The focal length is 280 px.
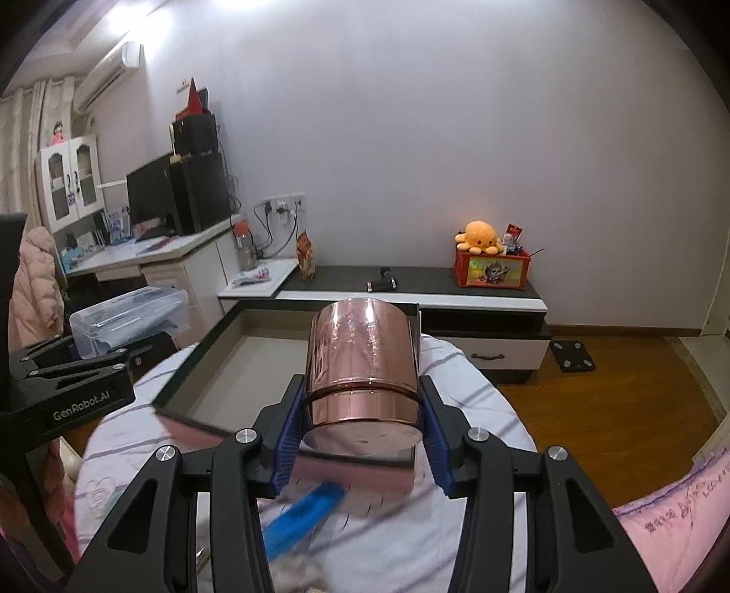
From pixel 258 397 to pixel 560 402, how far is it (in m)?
1.304

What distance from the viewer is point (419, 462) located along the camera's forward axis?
0.780ft

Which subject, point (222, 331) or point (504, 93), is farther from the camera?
point (504, 93)

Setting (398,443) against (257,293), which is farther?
(257,293)

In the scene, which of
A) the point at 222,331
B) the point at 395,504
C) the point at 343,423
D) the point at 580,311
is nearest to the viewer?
the point at 343,423

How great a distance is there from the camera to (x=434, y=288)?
1176 mm

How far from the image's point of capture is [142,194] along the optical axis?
1.204 m

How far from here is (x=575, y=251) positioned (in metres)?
1.166

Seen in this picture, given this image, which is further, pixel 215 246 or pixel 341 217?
pixel 341 217

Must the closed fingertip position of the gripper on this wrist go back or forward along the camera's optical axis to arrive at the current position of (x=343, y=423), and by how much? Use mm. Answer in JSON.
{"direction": "back", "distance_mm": 48}

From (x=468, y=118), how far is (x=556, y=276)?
945 millimetres

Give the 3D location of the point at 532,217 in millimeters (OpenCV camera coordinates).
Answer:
(852, -468, 1144)

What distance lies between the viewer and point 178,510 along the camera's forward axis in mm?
45

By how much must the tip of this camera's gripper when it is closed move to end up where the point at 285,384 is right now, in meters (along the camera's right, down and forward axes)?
(-0.094, 0.053, 0.208)

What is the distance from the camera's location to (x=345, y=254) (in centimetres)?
141.9

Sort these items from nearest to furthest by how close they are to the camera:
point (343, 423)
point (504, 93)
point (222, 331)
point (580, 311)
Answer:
1. point (343, 423)
2. point (222, 331)
3. point (504, 93)
4. point (580, 311)

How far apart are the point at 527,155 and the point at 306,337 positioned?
1295 millimetres

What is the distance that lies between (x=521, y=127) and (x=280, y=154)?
3.822 feet

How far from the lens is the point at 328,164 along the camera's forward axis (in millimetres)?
1191

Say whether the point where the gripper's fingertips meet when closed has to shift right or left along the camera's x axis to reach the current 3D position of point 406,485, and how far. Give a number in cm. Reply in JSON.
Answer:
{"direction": "right", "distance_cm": 3.9}

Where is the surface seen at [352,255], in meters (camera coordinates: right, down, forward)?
(-0.036, -0.292, 1.414)

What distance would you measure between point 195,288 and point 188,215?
35.6 centimetres

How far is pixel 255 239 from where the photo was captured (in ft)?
4.725

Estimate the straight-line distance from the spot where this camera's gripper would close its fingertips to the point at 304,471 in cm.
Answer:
14.8

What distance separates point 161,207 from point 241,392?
4.956 feet

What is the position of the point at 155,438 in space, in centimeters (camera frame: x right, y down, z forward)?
(-25.3, 15.6, 25.5)

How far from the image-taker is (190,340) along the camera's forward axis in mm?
1199
